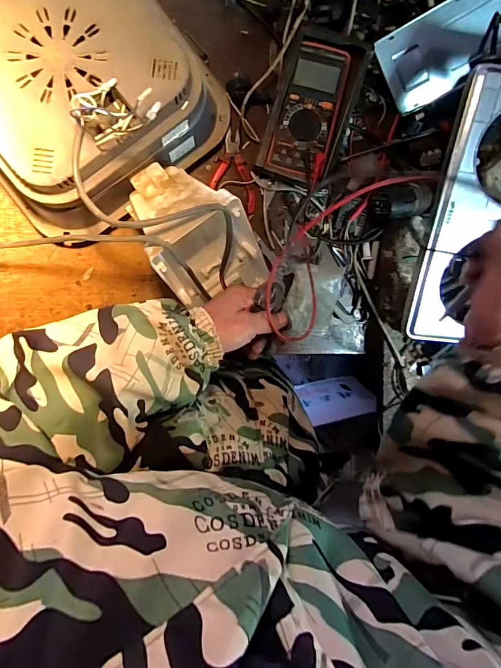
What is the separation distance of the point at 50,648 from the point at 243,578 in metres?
0.096

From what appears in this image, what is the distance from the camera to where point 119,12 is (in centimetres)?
34.0

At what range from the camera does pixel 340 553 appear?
32.5 centimetres

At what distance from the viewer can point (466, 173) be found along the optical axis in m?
0.485

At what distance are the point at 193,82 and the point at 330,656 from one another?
0.478m

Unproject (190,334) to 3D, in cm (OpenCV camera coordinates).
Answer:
(-6.1, -0.5, 38.5)

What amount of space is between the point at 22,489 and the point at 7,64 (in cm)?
39.3

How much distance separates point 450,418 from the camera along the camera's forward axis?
0.406 metres

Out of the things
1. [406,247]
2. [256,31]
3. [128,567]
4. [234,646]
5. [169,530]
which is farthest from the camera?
[406,247]

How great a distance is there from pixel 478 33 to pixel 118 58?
0.470 metres

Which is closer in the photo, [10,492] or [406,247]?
[10,492]

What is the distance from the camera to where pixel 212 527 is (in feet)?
0.939

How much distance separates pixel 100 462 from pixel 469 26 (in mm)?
669

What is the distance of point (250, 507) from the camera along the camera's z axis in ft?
1.017

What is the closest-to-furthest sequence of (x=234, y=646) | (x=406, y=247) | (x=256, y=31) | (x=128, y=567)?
(x=234, y=646), (x=128, y=567), (x=256, y=31), (x=406, y=247)

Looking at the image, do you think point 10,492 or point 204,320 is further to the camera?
point 204,320

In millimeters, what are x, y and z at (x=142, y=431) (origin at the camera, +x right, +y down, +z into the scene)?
(-109, 86, 402)

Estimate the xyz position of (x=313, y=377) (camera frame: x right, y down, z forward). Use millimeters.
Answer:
(206, 121, 1513)

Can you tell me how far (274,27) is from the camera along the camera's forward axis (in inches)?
19.16

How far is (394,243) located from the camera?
23.19 inches

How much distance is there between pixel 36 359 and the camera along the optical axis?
1.160 ft

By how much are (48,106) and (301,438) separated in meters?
0.482

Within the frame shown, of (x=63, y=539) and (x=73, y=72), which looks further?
(x=73, y=72)
